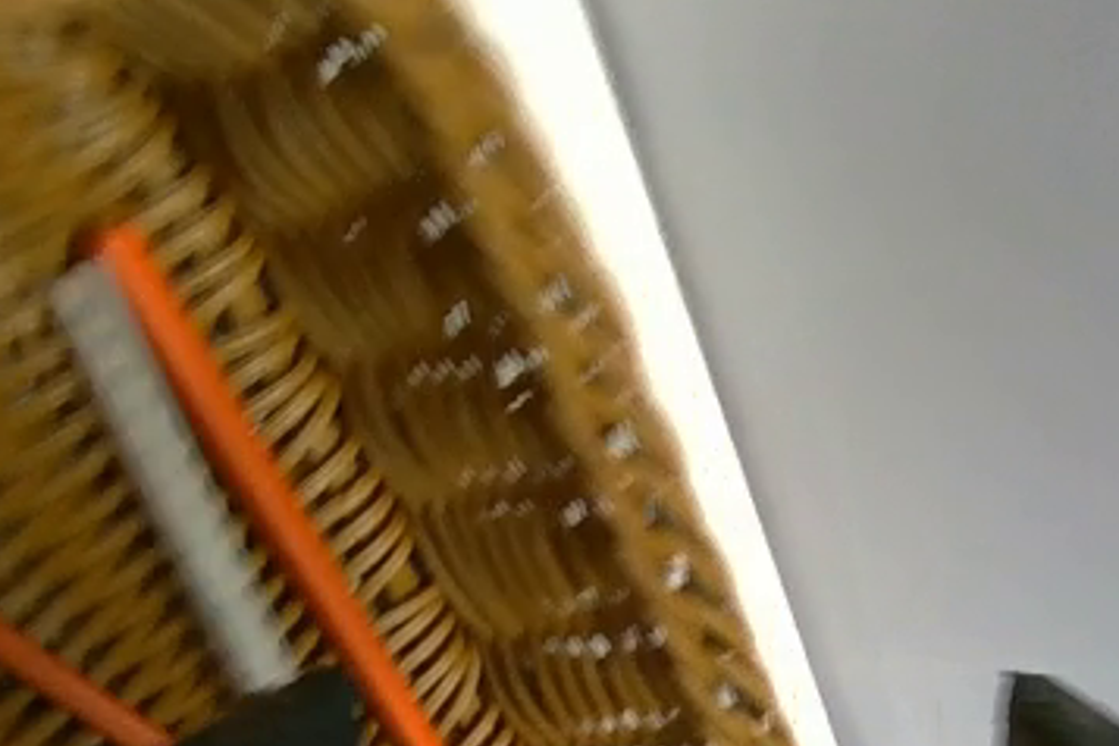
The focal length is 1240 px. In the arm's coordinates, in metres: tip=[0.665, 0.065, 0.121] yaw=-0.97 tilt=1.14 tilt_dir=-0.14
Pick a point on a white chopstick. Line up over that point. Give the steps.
White chopstick: pixel (164, 456)
Where the gripper would land: (250, 620)
Error right in the image ≈ -0.013 m
Error up in the image ≈ 0.027 m
Image right, in the arm's axes = (cos(yaw), sin(yaw)) = (cos(-0.97), sin(-0.97)) = (0.565, -0.825)
Image up, in the arm's axes = (-sin(yaw), cos(yaw)) = (0.825, 0.565)
Move = error right × image right + error up × image up = -0.013 × (0.565, -0.825) + 0.027 × (0.825, 0.565) = (0.015, 0.026) m
Goal = tip + move = (0.665, 0.065) + (0.015, 0.026) = (0.680, 0.091) m
Length of the move = √(0.015² + 0.026²) = 0.030 m
Already lined up (within 0.02 m)? 0.030 ≥ 0.02, so no
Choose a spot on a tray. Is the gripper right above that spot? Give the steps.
Tray: pixel (681, 738)
Where the gripper would land: (250, 620)
Error right in the image ≈ 0.063 m
Error up in the image ≈ -0.029 m
Image right, in the arm's axes = (cos(yaw), sin(yaw)) = (cos(-0.97), sin(-0.97)) = (0.565, -0.825)
Image up, in the arm's axes = (-sin(yaw), cos(yaw)) = (0.825, 0.565)
Move = error right × image right + error up × image up = 0.063 × (0.565, -0.825) + (-0.029) × (0.825, 0.565) = (0.012, -0.068) m
Goal = tip + move = (0.665, 0.065) + (0.012, -0.068) = (0.677, -0.003) m
Length of the move = √(0.012² + (-0.068)²) = 0.069 m
Lined up (within 0.02 m)? 0.069 ≥ 0.02, so no
